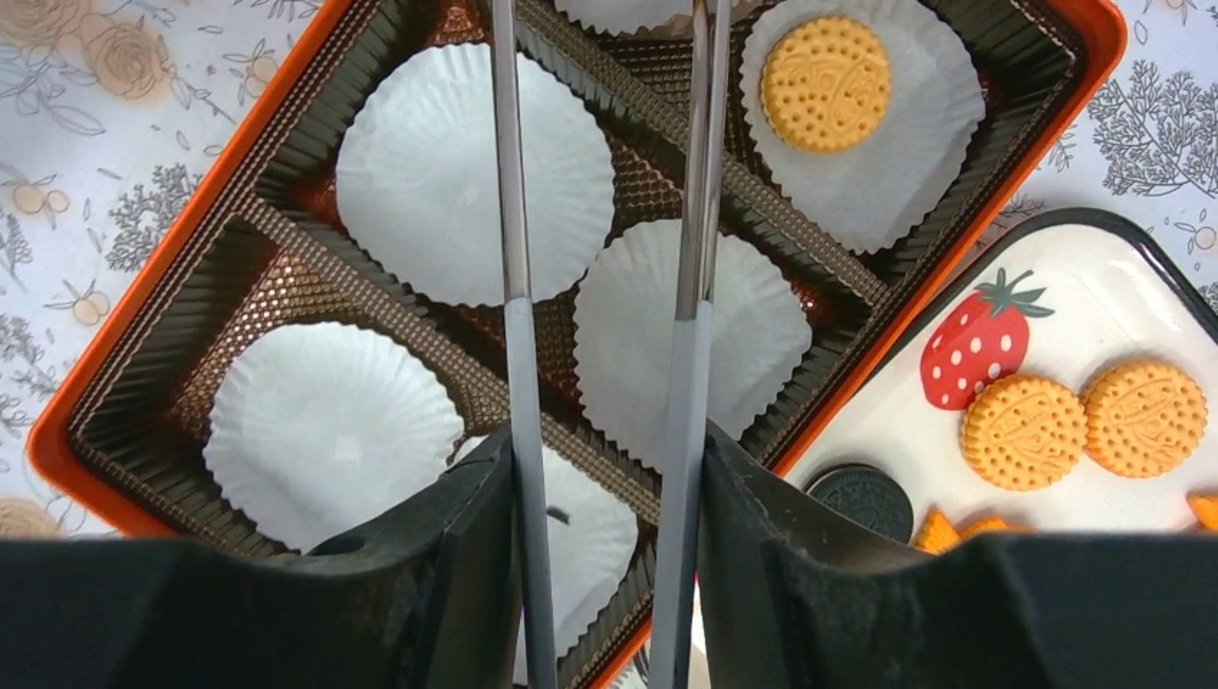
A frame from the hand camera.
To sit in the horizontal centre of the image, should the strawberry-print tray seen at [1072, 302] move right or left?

left

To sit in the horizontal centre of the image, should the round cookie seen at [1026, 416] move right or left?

left

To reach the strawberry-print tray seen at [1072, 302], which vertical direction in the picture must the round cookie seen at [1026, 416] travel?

up

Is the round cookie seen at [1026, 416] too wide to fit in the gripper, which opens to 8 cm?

no

